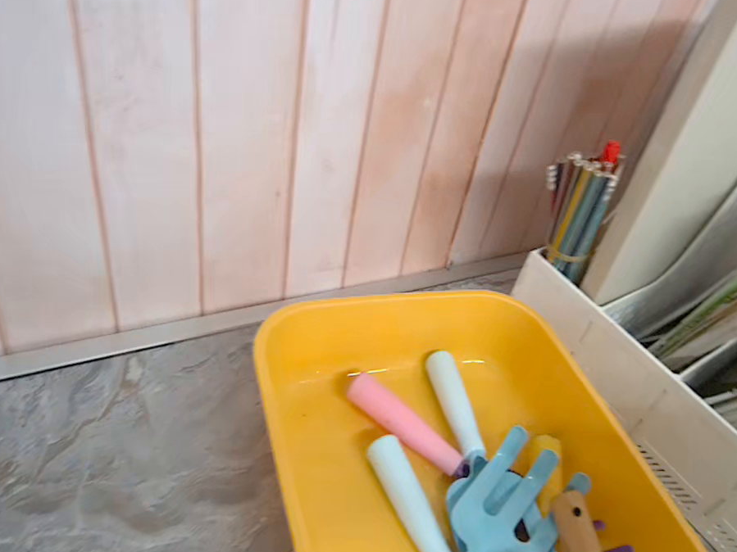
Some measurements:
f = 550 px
(1) I'm wondering how far the spot at column 352, row 432 is from the spot at column 405, row 244. In inches, please. Reply in plain English.
Solution: About 9.0 inches.
(2) Between the spot at column 697, row 56 and the spot at column 197, row 256, what's the distance? In inches, please. Reply in plain English.
Solution: Roughly 15.5 inches in a straight line.
(3) what depth is the spot at column 405, row 244 at
In inches, please. Reply in plain English.
Solution: About 22.8 inches.
(4) What's the distance from my viewpoint to the spot at column 697, row 56? In inches, please. Reply in plain English.
Solution: That's 14.4 inches.
(5) At what distance from the camera does the spot at column 302, row 540 appear? In inches, please. Reply in plain English.
Solution: Maybe 10.7 inches.
(6) Tell me the distance between the spot at column 302, row 540 and the spot at column 120, row 224. In inches, please. Reply in plain English.
Solution: ~10.4 inches
(7) Please report the distance between the lens and the spot at column 197, row 256. In inches, please. Reply in plain English.
Solution: 18.5 inches from the camera.
